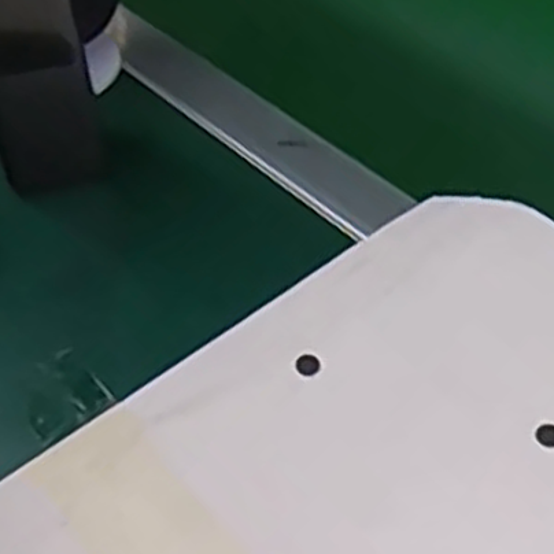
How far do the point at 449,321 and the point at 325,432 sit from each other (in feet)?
0.28

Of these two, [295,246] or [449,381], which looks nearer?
[449,381]

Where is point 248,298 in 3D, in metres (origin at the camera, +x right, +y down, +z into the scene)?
(-0.013, 0.010, 0.454)

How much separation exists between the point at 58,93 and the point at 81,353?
5.28 inches

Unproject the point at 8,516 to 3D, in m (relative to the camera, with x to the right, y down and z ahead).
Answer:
(-0.103, 0.092, 0.378)

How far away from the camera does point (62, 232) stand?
0.50 m

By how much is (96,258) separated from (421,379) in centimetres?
17.2

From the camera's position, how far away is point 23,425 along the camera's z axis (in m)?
0.41

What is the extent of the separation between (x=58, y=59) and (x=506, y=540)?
29.7 centimetres

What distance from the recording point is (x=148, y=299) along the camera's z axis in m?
0.46

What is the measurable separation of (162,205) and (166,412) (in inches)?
5.39

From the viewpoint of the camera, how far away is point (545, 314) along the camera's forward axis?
0.44m

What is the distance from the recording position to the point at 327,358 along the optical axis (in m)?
0.42

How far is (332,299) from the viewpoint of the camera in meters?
0.45

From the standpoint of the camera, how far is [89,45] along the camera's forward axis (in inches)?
22.28

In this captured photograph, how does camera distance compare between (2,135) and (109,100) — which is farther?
(109,100)

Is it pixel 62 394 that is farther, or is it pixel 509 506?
pixel 62 394

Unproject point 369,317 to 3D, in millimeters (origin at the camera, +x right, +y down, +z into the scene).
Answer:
(41, 18, 441)

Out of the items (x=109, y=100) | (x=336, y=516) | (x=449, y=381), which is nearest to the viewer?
(x=336, y=516)

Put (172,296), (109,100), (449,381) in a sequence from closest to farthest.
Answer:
(449,381) → (172,296) → (109,100)

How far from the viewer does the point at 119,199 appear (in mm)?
518

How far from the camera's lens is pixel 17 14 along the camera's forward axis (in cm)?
45.1

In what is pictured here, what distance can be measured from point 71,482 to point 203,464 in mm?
53
